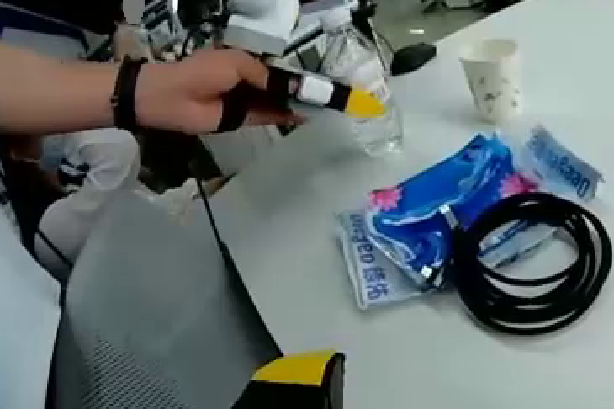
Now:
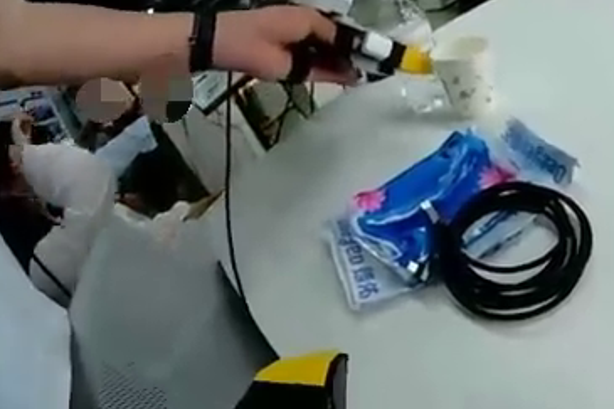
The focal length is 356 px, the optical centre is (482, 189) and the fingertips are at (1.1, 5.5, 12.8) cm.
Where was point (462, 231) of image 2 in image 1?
[480, 239]
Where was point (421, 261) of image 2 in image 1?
[435, 266]
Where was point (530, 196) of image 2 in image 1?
[552, 208]
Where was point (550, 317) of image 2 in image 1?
[565, 333]
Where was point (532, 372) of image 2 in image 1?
[541, 389]
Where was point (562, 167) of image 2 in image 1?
[586, 181]
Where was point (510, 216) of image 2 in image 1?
[530, 227]
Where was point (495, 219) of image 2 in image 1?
[514, 229]
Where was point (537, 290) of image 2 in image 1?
[552, 306]
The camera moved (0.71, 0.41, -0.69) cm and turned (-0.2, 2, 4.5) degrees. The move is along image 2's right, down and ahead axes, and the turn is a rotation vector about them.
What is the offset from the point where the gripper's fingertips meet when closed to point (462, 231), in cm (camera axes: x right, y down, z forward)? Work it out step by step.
In image 1: (480, 239)
Lens distortion: small
With the camera's turn undone = (480, 239) rotated by (0.2, -2, -4.5) degrees = (471, 238)
Parallax in x = 471 - 462 = 9 px, too small to triangulate
Depth: about 26.3 cm
Right of the camera = (x - centre x) * depth / focal length = (462 - 482) * 26.3 / 356 = -1.5 cm
Down from the camera = (y - centre y) * depth / focal length = (231 - 189) * 26.3 / 356 = 3.1 cm
Offset = (right, down, depth) - fingertips = (-1.5, 3.1, 26.3) - (1.1, 5.5, 12.8) = (-2.6, -2.4, 13.5) cm
Between the fingers? no
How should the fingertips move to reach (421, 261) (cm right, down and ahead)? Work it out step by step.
In image 1: (435, 266)
Lens distortion: small
With the camera's turn undone = (435, 266) rotated by (0.2, -2, -4.5) degrees = (429, 269)
Parallax in x = 429 - 421 = 8 px, too small to triangulate
Depth: about 24.8 cm
Right of the camera: about -4.4 cm
Down from the camera: about 5.2 cm
Offset = (right, down, depth) - fingertips = (-4.4, 5.2, 24.8) - (1.1, 5.5, 12.8) = (-5.5, -0.3, 12.0) cm
Between the fingers? no
